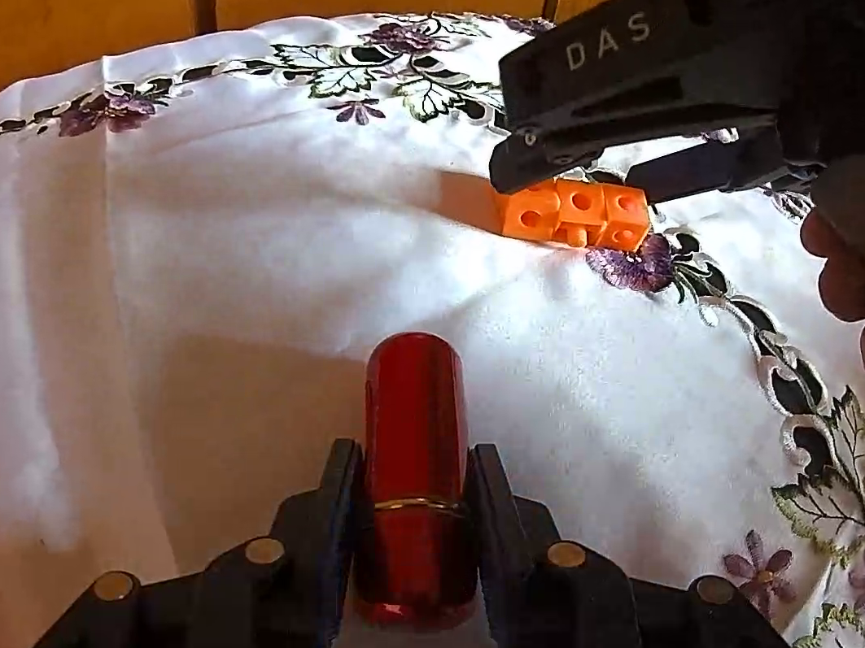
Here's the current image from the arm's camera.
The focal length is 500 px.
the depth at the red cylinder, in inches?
Around 3.4 in.
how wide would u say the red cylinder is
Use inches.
Around 0.9 in.
